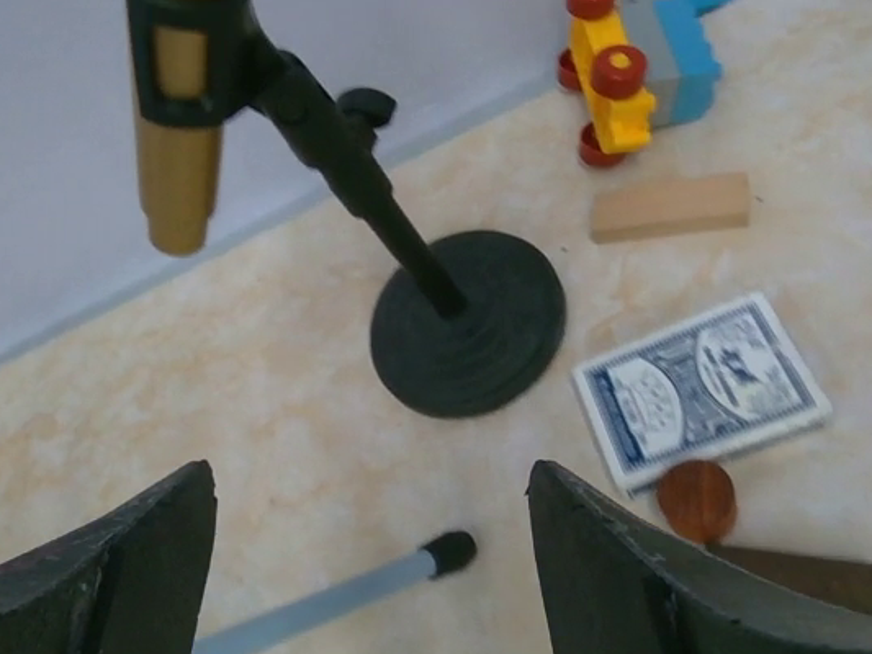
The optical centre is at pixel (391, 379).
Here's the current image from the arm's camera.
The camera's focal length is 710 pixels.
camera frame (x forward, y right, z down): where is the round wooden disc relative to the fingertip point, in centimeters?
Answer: 13.1, 12.5, 2.8
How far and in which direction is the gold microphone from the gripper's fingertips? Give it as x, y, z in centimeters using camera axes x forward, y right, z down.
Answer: 11.4, -7.5, -9.4
